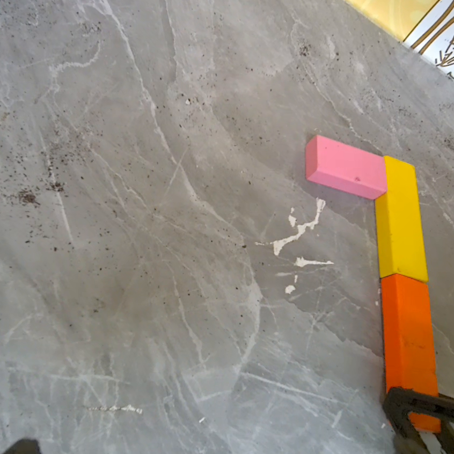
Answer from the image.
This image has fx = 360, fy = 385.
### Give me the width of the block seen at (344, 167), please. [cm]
3.2 cm

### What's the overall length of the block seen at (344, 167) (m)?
0.064 m

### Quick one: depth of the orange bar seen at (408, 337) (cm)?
22.8 cm

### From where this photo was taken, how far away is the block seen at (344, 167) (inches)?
10.1 in

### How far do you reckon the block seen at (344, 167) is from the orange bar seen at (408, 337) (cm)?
11.5 cm

